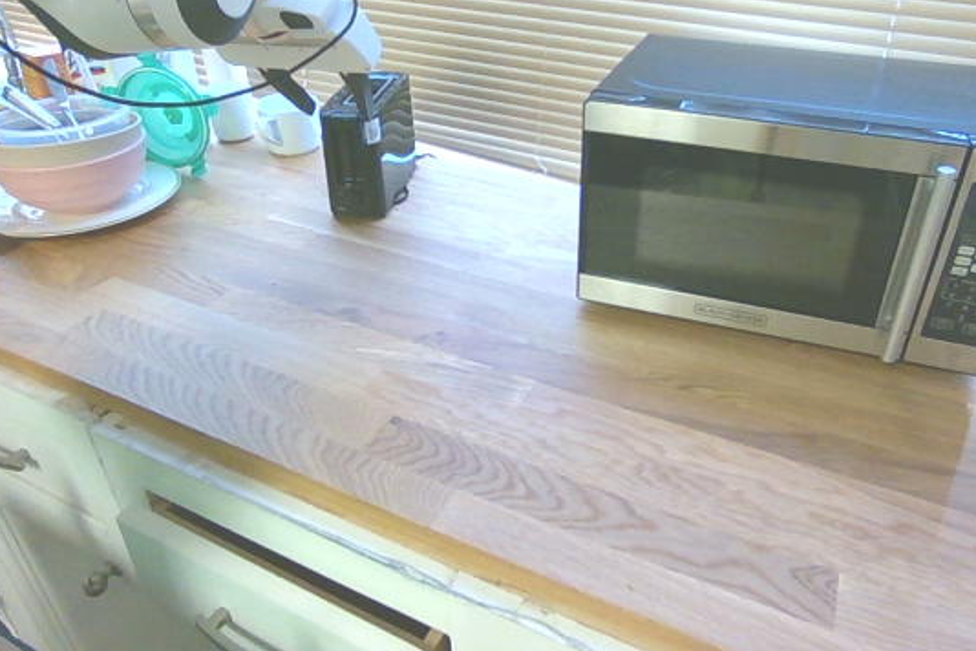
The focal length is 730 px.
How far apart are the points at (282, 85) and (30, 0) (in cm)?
29.0
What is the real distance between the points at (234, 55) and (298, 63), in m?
0.083
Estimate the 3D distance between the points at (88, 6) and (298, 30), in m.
0.186
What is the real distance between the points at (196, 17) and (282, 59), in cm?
20.8
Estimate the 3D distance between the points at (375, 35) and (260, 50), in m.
0.138
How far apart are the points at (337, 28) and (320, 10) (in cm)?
2.6
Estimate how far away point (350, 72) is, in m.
0.809
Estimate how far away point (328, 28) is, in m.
0.728
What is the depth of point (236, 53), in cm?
82.2
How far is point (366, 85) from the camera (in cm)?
84.7
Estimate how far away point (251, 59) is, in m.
0.824
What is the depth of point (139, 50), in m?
0.646
